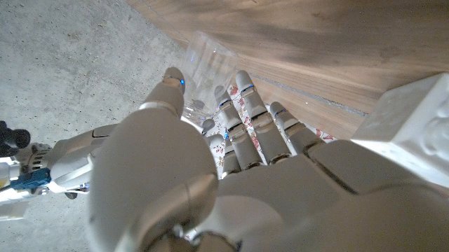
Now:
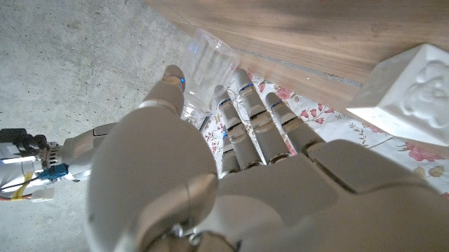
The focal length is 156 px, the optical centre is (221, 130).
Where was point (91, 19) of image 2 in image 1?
[93, 31]
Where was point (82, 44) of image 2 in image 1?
[80, 54]
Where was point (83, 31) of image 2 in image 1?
[83, 42]
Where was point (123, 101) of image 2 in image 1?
[116, 112]
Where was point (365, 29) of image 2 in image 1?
[372, 54]
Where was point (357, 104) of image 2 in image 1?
[364, 136]
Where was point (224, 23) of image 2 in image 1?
[223, 42]
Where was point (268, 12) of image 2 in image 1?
[266, 32]
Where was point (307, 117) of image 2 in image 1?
hidden
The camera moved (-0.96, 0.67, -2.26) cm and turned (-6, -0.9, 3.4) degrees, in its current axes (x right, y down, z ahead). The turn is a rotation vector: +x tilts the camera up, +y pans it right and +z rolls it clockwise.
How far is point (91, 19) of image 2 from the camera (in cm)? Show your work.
Match in image 1: (93, 31)
Lens distortion: small, but non-square pixels can throw off triangulation
Estimated depth ~ 52.7 cm
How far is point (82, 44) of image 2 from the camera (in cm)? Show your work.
Match in image 1: (80, 54)
Lens distortion: small, but non-square pixels can throw off triangulation
Estimated depth ~ 54.4 cm
